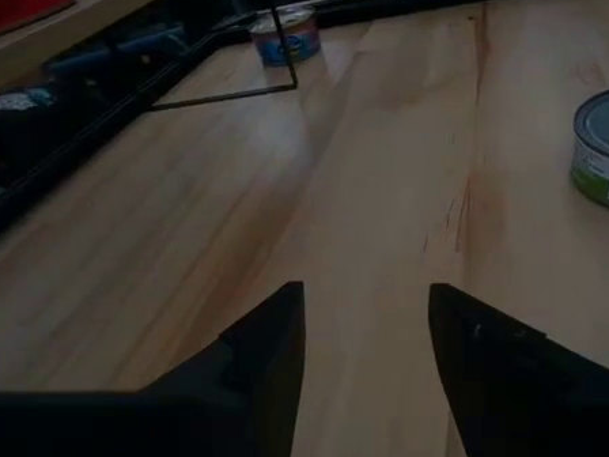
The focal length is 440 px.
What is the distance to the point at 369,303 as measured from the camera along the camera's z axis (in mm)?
217

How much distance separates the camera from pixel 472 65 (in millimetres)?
393

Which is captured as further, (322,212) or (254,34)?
(254,34)

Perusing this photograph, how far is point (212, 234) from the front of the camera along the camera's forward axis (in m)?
0.30

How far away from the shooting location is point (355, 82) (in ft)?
1.43

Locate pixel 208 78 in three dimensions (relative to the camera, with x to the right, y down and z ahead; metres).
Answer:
(-0.122, -0.192, 0.573)

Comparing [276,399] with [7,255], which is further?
[7,255]

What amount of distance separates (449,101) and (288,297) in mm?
310

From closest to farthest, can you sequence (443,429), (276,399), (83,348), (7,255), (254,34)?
(276,399)
(443,429)
(83,348)
(7,255)
(254,34)

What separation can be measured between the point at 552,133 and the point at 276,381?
0.28 m

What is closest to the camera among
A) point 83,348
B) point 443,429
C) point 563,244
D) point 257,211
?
point 443,429

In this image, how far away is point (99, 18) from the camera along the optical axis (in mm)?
235

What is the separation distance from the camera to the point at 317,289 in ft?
0.77

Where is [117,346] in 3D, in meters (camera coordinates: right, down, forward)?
(-0.101, 0.064, 0.246)

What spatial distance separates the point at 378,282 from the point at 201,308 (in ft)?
0.33

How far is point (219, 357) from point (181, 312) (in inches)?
7.62

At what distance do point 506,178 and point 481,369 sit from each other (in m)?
0.21

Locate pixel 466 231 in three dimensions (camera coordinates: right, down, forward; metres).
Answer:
(0.089, 0.002, 0.235)

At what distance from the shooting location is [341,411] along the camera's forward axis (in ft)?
0.58

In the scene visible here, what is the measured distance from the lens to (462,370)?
8.4cm

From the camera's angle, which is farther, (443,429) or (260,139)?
(260,139)

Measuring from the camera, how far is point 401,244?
24.3 cm

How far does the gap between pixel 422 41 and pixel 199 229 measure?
1.080 feet
